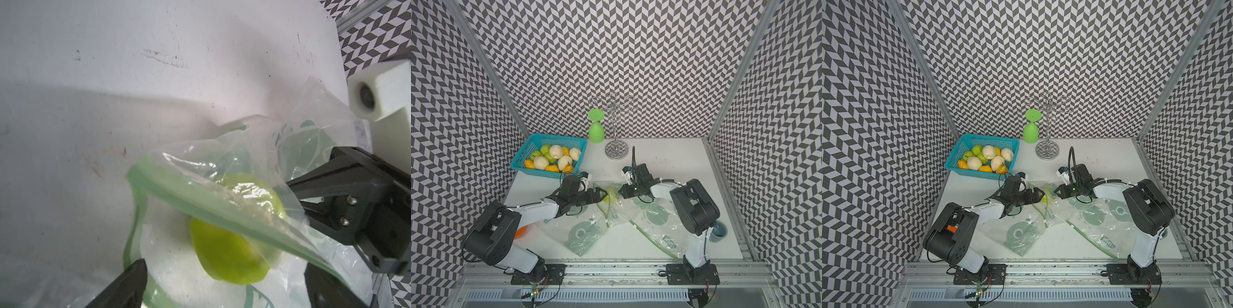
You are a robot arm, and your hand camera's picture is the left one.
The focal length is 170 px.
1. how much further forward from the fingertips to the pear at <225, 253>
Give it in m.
0.015 metres
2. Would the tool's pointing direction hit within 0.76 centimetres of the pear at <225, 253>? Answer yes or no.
no
